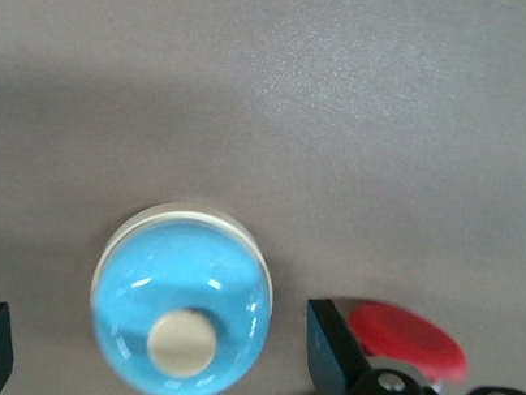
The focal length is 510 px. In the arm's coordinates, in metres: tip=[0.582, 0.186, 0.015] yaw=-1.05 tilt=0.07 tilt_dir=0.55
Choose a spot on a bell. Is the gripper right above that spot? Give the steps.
Bell: pixel (182, 300)
Where the gripper would land: (158, 309)
Gap right in the picture ≈ 0.008 m
Gap up in the picture ≈ 0.009 m
Picture right, in the arm's axes = (cos(yaw), sin(yaw)) = (cos(-1.05), sin(-1.05)) = (0.498, -0.867)
Picture up, in the arm's axes = (-sin(yaw), cos(yaw)) = (0.867, 0.498)
Move = gap right × picture right + gap up × picture up = 0.008 × (0.498, -0.867) + 0.009 × (0.867, 0.498) = (0.012, -0.002) m
Target = tip + move = (0.582, 0.186) + (0.012, -0.002) = (0.594, 0.184) m
Length of the move = √(0.012² + (-0.002)²) = 0.012 m
Lined up (within 0.02 m)? 0.012 < 0.02, so yes
